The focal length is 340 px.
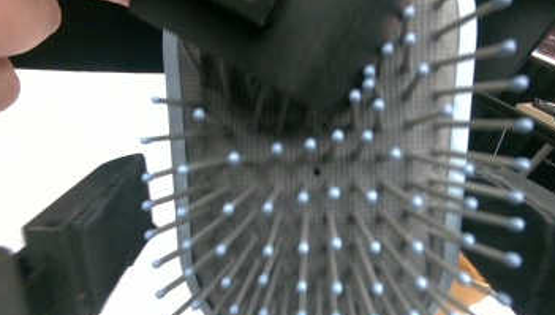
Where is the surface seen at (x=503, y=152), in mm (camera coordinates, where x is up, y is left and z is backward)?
(19, -954, -1474)

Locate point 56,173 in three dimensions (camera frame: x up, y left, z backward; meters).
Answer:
(-0.012, 0.165, -0.249)

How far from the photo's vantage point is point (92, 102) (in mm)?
346

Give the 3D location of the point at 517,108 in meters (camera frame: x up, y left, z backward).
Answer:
(0.147, -0.722, -1.052)

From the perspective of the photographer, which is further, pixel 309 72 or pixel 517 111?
pixel 517 111

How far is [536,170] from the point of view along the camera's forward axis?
4.599 feet

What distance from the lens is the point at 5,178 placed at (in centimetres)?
22.9

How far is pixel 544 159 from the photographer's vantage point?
4.504 ft

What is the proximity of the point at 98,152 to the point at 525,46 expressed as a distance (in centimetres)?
155.2

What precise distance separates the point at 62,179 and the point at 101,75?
0.643ft

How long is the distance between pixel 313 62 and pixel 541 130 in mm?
1138

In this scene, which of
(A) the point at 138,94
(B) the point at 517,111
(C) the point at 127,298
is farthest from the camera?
(B) the point at 517,111

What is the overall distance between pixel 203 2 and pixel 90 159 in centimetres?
26.8

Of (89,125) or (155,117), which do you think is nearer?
(89,125)

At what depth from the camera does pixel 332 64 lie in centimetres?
5.3

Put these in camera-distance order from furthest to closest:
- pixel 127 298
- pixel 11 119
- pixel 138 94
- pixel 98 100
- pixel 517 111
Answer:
pixel 517 111 → pixel 138 94 → pixel 98 100 → pixel 11 119 → pixel 127 298

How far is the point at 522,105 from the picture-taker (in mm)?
1115

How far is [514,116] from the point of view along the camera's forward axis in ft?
3.161

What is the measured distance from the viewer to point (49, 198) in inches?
9.00

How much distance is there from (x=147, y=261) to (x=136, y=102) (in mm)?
218

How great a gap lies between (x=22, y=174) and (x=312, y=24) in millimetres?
265

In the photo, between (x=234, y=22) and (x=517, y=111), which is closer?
(x=234, y=22)

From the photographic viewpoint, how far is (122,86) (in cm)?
39.5
